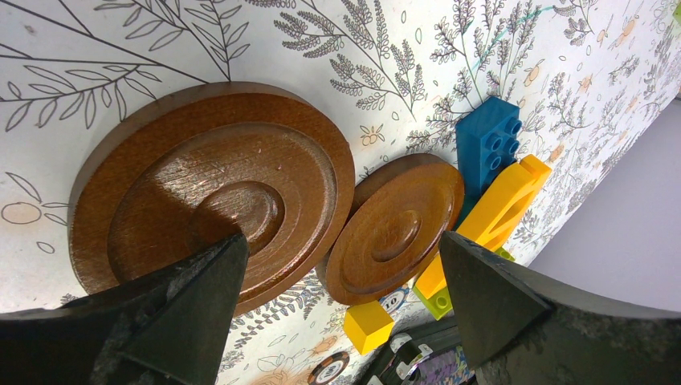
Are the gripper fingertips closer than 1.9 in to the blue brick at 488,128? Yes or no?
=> no
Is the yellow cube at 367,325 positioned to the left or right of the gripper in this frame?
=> right
